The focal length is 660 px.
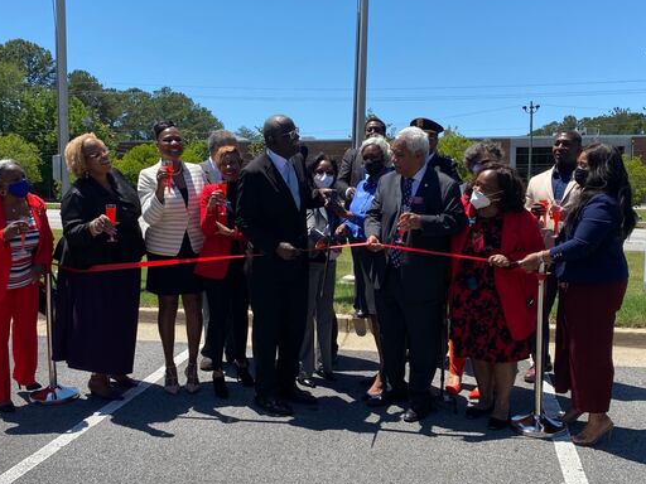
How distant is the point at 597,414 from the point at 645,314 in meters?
3.18

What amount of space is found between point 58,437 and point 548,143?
217ft

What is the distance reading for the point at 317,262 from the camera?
5.67 metres

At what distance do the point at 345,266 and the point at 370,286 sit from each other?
700cm

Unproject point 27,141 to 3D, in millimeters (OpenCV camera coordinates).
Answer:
(-29768, -10091, 66764)

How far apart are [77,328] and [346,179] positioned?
9.08 feet

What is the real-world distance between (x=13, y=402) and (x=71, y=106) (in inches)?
2518

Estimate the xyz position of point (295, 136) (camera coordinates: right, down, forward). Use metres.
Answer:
(-0.20, -0.80, 5.03)

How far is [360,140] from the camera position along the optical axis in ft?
32.9

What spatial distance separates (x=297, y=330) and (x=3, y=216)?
2369 mm

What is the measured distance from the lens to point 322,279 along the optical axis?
5.75 meters

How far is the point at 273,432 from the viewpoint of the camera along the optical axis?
15.3 ft

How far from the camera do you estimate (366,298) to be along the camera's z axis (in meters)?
5.61

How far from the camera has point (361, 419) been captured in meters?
4.94

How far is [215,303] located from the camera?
5.49 meters

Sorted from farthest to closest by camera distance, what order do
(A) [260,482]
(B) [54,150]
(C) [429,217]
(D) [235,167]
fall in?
(B) [54,150], (D) [235,167], (C) [429,217], (A) [260,482]

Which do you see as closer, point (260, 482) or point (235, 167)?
point (260, 482)

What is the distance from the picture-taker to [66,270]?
5.17 metres

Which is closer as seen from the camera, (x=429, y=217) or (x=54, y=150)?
(x=429, y=217)

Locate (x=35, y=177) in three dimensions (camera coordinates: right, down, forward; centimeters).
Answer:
(-2375, -537, 5487)

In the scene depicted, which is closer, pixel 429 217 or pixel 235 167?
pixel 429 217

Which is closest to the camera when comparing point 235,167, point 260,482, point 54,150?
point 260,482

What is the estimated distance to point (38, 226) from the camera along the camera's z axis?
514cm
